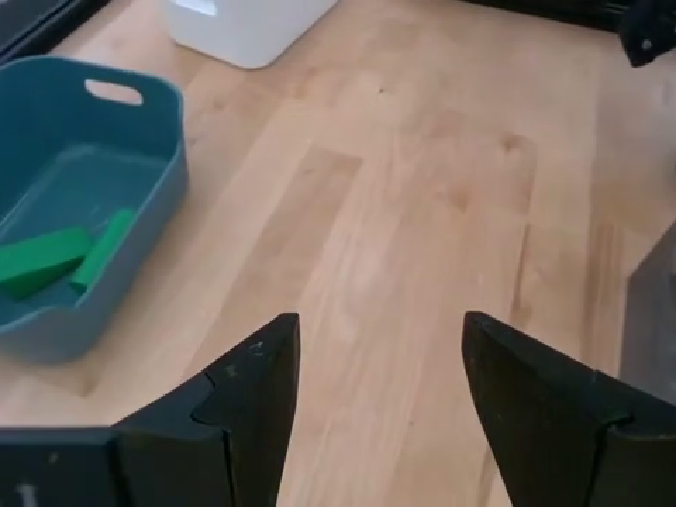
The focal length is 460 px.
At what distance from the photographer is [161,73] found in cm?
44.2

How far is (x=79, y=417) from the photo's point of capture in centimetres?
26.7

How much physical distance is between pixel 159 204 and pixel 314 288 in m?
0.120

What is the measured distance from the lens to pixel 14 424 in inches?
10.39

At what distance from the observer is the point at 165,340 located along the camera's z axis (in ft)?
0.966

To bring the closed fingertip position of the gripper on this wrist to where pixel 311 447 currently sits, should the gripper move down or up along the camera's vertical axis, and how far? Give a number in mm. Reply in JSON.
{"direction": "down", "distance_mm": 91}

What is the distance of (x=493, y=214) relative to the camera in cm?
35.6

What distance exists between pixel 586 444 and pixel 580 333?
0.905 ft

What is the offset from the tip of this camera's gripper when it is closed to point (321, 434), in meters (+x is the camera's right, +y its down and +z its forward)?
(-0.019, 0.086, 0.156)

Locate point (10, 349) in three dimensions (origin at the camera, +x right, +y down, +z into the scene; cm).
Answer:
(-17.2, 5.1, 23.7)

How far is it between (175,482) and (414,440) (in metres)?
0.244

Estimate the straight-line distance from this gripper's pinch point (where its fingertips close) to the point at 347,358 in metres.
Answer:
0.187

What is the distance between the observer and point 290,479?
0.252m

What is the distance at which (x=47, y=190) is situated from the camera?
0.356 meters

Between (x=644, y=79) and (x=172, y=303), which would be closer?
(x=172, y=303)

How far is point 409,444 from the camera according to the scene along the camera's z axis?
263 millimetres

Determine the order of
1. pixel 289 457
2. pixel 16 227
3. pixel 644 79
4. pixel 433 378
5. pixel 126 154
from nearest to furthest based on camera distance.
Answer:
pixel 289 457 < pixel 433 378 < pixel 16 227 < pixel 126 154 < pixel 644 79

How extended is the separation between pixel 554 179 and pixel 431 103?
130mm

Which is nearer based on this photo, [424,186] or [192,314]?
[192,314]

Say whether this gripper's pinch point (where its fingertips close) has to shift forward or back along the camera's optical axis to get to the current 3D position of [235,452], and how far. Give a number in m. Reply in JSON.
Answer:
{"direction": "back", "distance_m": 0.049}

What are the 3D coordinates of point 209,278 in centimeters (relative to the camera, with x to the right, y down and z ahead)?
(-9.1, 1.7, 32.0)

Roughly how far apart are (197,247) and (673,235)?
31.2cm

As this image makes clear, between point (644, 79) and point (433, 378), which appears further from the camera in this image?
point (644, 79)

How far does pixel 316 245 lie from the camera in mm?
337

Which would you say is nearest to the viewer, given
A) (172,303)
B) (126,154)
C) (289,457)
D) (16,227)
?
(289,457)

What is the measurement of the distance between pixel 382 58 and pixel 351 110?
0.086 m

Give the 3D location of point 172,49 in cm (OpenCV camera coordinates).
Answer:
(-16.8, -20.7, 46.2)
